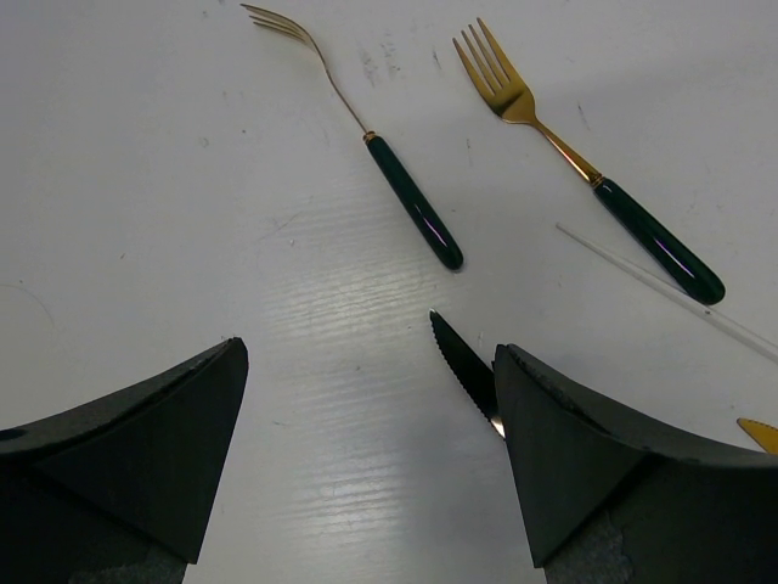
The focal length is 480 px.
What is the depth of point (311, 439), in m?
0.26
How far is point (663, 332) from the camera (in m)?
0.24
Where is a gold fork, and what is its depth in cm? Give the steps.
Pixel: (499, 82)
Edges: (465, 41), (706, 303)
Span in pixels = sqrt((706 - 465)^2 + (303 - 41)^2) = 356 px
Physical span: about 18.8 cm
Depth = focal length * physical span / span in pixels = 480 * 18.8 / 356 = 25.3 cm
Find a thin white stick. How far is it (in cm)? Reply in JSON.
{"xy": [768, 349], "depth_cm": 23.8}
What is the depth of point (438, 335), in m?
0.25
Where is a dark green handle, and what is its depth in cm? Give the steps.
Pixel: (676, 258)
Edges: (600, 182), (719, 301)
Span in pixels = sqrt((719 - 600)^2 + (301 - 182)^2) = 168 px
Physical span: about 8.4 cm
Depth = focal length * physical span / span in pixels = 480 * 8.4 / 168 = 24.0 cm
